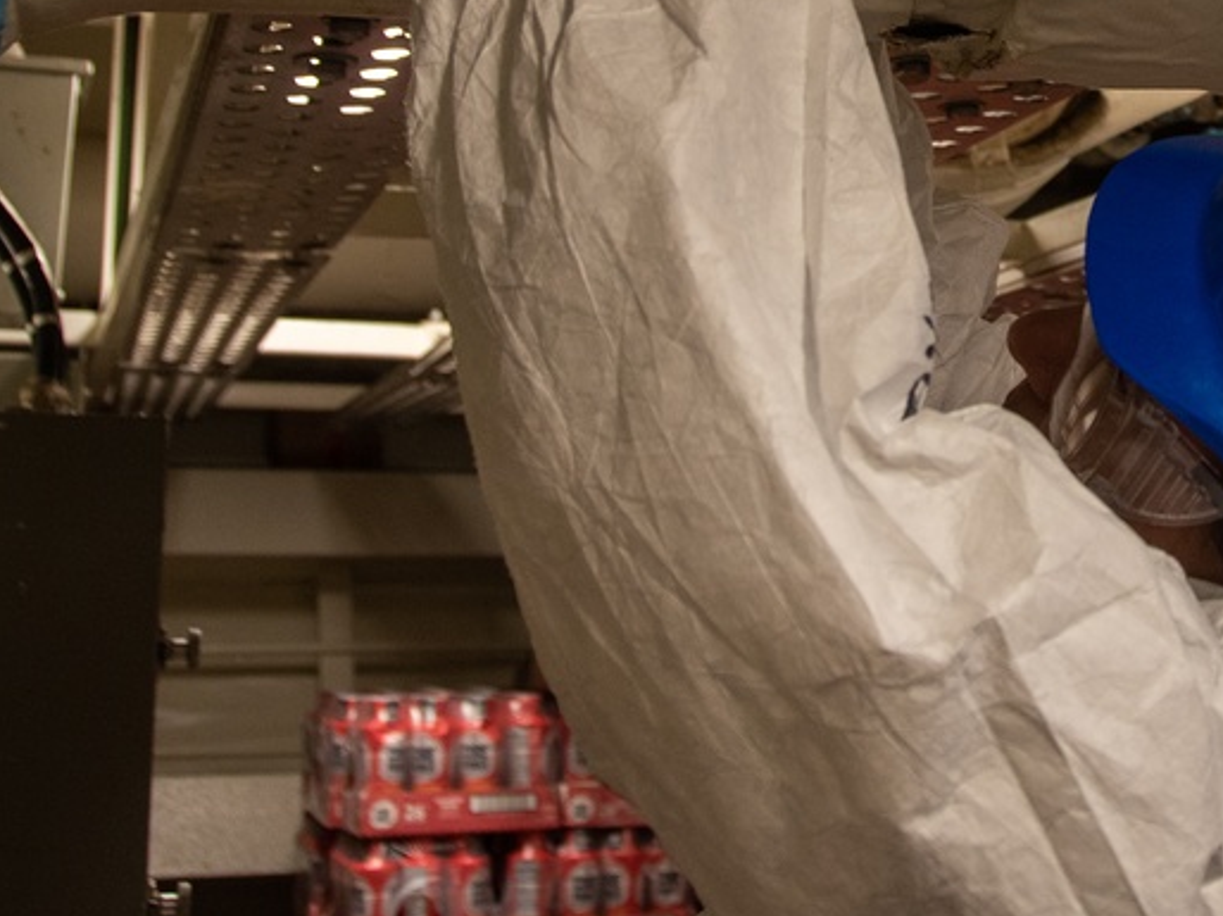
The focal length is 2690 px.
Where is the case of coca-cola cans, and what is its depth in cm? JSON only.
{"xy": [498, 891], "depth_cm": 275.1}
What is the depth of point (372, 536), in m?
3.271
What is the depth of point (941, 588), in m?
0.804
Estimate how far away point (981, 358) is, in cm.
116.1
